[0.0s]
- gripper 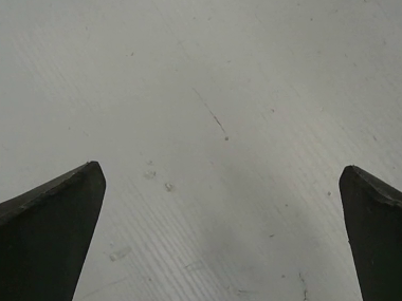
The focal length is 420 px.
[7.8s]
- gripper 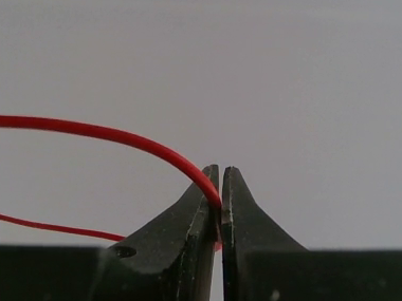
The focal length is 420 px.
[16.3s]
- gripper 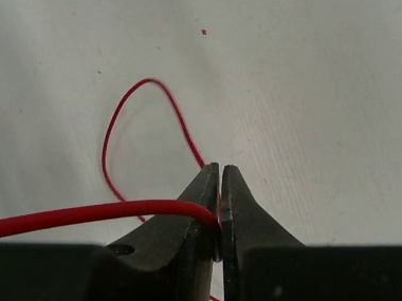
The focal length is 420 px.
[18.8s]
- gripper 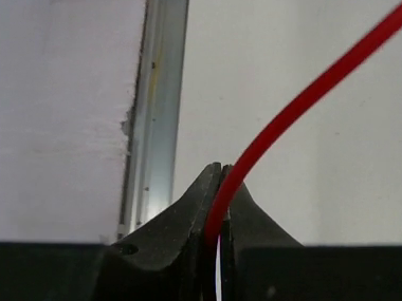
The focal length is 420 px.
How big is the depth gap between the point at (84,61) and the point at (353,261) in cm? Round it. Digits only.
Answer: 36
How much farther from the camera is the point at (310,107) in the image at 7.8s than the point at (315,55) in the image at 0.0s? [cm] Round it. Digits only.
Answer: 37
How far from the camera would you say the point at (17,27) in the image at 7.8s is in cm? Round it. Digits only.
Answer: 68
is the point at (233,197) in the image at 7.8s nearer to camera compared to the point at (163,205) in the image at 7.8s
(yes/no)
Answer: yes
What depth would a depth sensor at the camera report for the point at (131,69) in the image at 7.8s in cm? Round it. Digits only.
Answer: 66
